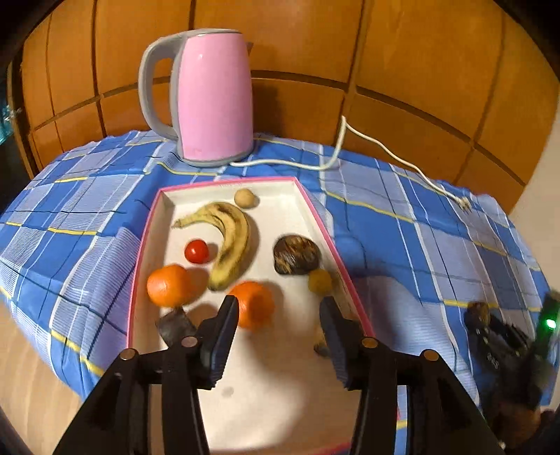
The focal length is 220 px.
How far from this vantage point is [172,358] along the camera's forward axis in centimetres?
6.4

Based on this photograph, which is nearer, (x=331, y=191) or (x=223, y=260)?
(x=223, y=260)

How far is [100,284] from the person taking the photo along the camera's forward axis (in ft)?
0.497

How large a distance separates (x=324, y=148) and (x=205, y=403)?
0.491m

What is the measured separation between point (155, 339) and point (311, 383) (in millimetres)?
136

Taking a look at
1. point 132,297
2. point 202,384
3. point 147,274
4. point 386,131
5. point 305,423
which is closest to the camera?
point 202,384

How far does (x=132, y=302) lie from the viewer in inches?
5.65

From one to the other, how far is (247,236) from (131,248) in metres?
0.133

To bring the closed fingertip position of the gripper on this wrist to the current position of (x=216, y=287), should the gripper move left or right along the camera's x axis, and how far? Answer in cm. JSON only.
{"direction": "left", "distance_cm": 5.4}

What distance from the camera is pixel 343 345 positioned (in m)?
0.075

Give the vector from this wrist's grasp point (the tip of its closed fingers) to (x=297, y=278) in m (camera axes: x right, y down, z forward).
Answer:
(0.019, -0.001, 0.080)

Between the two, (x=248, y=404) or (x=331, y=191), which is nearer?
(x=248, y=404)

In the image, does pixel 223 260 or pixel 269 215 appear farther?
pixel 269 215

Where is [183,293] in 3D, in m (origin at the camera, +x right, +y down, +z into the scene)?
(-0.077, 0.040, 0.161)

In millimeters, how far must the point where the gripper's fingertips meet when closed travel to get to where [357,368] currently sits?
73

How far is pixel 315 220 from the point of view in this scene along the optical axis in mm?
237

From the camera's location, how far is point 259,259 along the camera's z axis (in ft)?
0.729

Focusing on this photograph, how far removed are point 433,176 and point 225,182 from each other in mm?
555

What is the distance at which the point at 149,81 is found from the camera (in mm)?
207

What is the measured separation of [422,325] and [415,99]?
48.6cm

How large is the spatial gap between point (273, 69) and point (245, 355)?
0.516m

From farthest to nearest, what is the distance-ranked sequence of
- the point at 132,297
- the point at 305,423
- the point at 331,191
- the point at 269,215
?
1. the point at 331,191
2. the point at 269,215
3. the point at 132,297
4. the point at 305,423

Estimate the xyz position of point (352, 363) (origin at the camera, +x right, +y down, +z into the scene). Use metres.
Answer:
(0.027, 0.044, 0.067)

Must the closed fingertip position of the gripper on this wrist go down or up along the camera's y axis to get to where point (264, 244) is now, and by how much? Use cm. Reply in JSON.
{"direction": "up", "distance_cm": 3.4}

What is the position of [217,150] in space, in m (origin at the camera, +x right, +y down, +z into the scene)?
(-0.100, -0.155, 0.323)

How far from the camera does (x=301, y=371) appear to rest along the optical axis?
0.496 ft

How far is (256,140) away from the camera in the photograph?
0.416 meters
